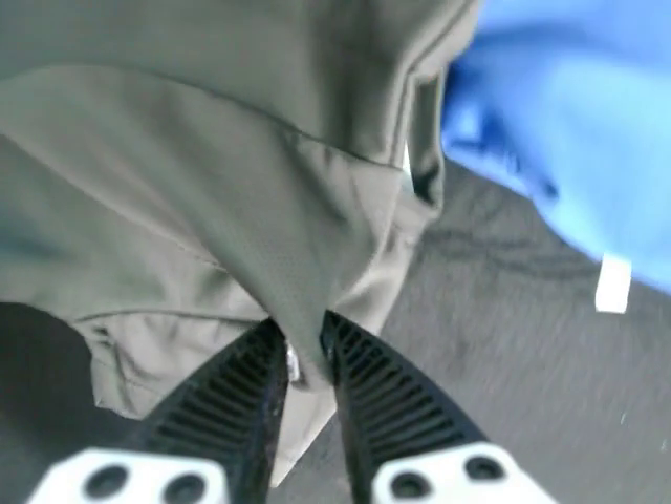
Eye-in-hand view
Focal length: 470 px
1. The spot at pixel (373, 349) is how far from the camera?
Approximately 11.2 centimeters.
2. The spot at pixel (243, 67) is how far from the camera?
Approximately 16.8 centimeters.
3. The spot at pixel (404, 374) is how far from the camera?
Approximately 10.2 centimeters.
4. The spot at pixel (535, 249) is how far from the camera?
Approximately 21.2 centimeters.
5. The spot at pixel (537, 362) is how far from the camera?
Approximately 23.6 centimeters.
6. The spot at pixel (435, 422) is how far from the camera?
Approximately 8.8 centimeters.
